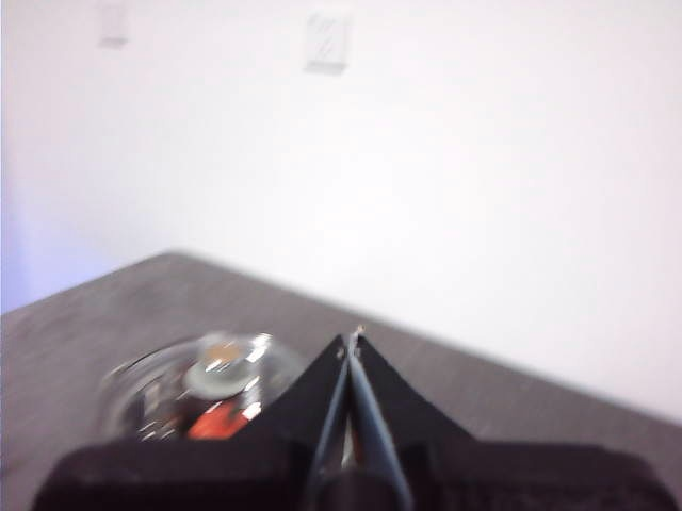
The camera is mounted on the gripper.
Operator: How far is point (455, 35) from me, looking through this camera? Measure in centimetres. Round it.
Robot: 75
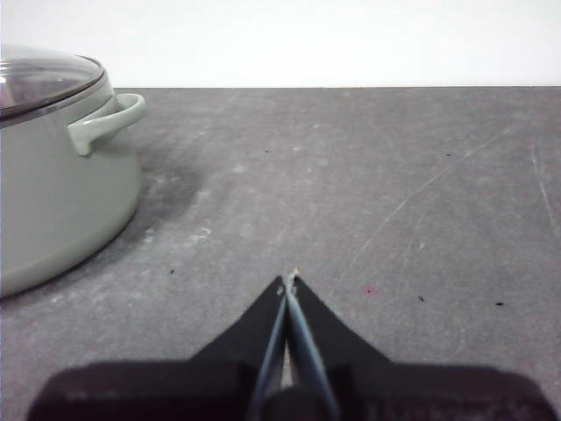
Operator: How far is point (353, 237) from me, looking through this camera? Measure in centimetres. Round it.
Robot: 35
